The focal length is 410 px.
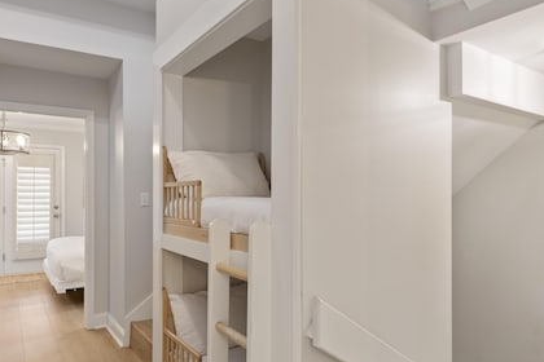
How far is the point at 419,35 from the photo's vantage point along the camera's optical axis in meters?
1.58

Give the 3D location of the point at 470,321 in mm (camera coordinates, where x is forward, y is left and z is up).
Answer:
(2611, -1341, -947)

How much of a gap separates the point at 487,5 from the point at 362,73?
51 cm

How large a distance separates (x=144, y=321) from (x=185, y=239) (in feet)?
5.06

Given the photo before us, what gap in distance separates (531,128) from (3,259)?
721 centimetres

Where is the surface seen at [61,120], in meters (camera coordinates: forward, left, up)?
(6.61, 3.19, 0.91)

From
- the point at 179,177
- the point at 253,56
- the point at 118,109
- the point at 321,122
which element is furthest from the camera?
the point at 118,109

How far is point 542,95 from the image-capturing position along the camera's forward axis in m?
2.05

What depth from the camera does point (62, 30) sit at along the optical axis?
122 inches

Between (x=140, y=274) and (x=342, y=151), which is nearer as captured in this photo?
(x=342, y=151)

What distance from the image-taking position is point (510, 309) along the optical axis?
93.8 inches

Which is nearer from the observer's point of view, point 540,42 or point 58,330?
point 540,42

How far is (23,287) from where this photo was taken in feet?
18.7

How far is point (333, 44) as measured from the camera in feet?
4.42

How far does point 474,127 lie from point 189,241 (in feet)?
5.11

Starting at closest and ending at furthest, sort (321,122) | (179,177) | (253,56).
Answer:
(321,122)
(179,177)
(253,56)

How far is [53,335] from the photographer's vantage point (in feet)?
11.9

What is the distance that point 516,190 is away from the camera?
2363 millimetres

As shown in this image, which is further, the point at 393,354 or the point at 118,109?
the point at 118,109

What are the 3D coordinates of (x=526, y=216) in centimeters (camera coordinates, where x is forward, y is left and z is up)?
(231, -152, -21)

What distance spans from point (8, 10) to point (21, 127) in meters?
4.28

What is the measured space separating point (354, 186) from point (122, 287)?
8.48 feet

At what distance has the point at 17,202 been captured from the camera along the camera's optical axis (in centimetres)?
676
